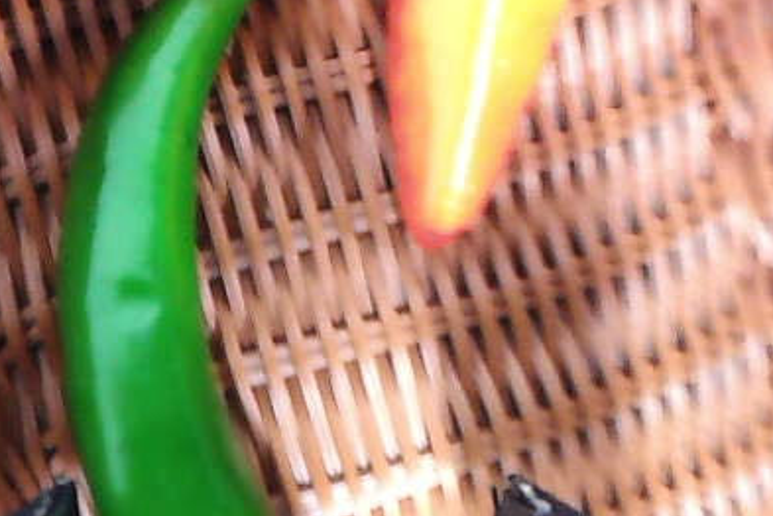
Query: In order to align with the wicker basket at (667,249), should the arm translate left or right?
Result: Confirmed: right.
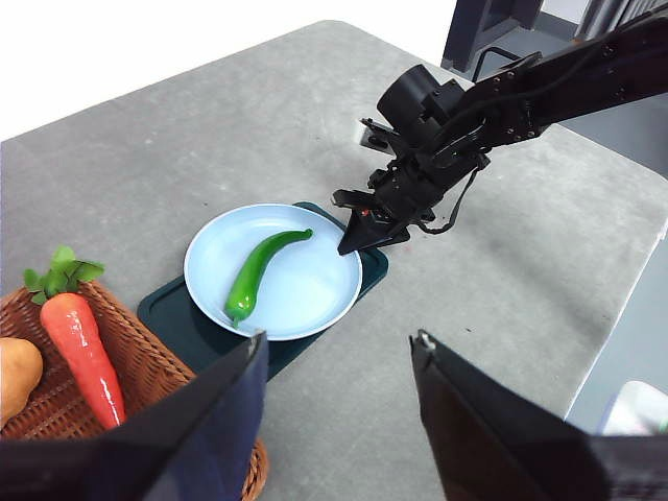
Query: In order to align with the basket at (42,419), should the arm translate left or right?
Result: Confirmed: left.
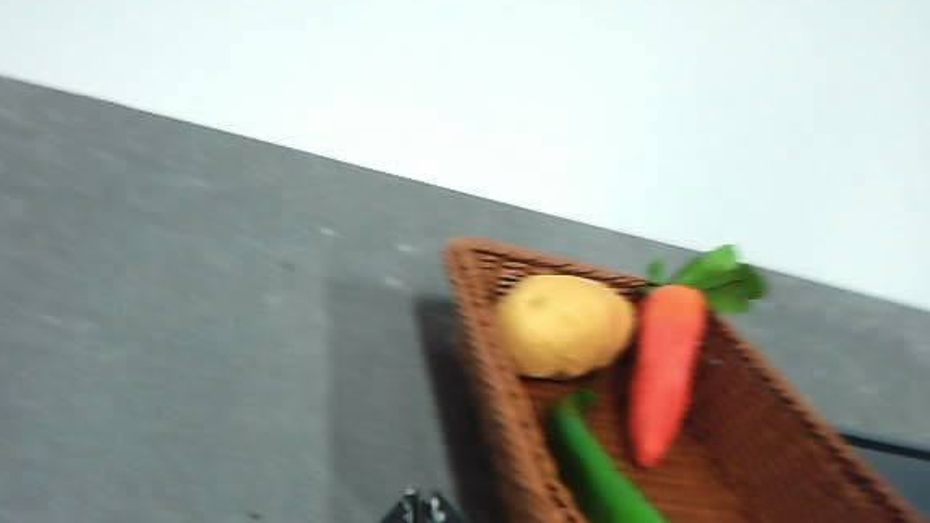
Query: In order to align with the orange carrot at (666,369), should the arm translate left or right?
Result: Confirmed: right.
